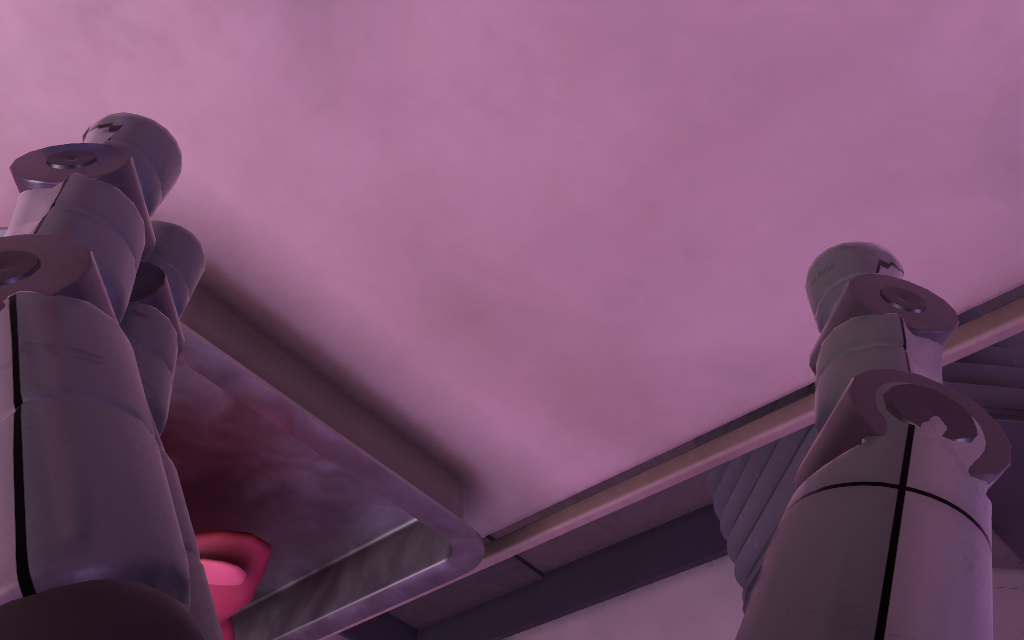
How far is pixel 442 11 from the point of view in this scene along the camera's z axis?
388 mm

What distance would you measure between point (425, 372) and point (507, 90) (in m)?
0.281

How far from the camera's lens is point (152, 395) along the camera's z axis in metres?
0.092

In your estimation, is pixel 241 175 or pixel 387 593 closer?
pixel 241 175

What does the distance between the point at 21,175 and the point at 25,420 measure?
5.8cm

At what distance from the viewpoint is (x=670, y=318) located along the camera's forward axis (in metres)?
0.536

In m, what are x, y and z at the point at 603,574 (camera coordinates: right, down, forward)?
(0.338, 0.940, 2.174)

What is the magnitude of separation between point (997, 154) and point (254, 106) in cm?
55.1

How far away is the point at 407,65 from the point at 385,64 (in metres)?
0.015

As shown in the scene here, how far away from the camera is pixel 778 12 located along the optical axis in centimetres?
38.5

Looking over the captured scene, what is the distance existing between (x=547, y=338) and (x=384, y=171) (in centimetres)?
21.0

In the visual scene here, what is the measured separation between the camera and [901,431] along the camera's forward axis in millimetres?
75

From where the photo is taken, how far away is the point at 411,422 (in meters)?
0.623

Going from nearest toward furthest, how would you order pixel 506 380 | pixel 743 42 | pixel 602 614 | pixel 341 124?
pixel 743 42
pixel 341 124
pixel 506 380
pixel 602 614

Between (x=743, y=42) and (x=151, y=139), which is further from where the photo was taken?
(x=743, y=42)

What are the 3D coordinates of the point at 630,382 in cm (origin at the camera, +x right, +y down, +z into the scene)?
(11.8, 6.2, 58.4)

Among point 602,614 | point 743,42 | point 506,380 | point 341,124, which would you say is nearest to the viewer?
point 743,42

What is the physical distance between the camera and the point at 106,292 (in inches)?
2.99

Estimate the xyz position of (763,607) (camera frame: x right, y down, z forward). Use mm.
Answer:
(26, 30, 61)

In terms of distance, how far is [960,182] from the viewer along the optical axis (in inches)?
17.86

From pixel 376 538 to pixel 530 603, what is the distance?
70.47 inches

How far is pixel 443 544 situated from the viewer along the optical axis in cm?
65.4

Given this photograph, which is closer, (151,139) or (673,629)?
(151,139)
